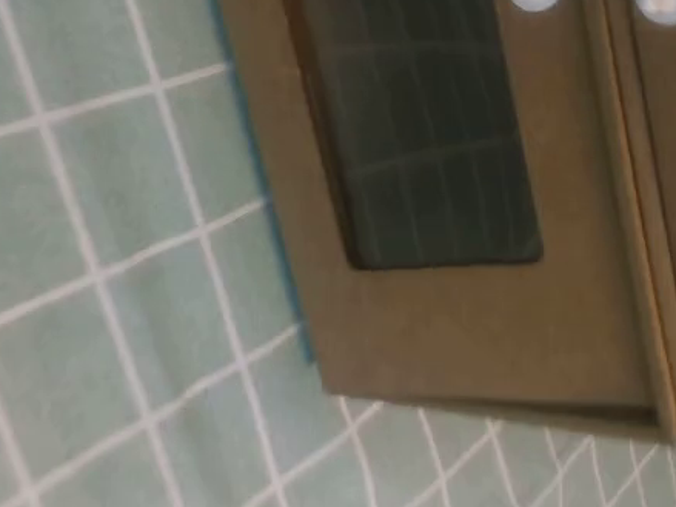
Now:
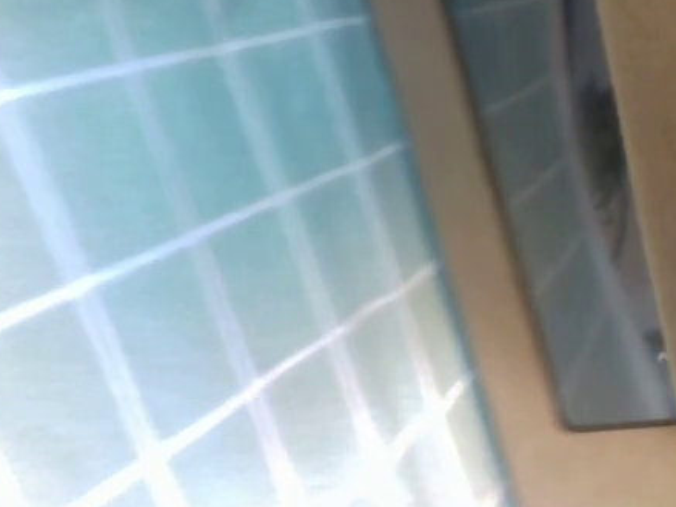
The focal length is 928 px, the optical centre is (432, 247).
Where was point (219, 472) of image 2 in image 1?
out of view
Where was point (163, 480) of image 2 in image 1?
out of view
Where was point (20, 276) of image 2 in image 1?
out of view
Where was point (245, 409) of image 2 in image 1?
out of view
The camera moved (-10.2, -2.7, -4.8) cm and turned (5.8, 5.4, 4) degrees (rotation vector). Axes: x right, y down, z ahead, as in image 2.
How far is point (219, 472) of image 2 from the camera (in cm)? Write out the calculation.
Match in image 1: out of view, so can't triangulate
Depth: about 27.6 cm
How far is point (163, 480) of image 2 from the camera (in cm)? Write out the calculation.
Match in image 1: out of view, so can't triangulate
Depth: about 26.0 cm
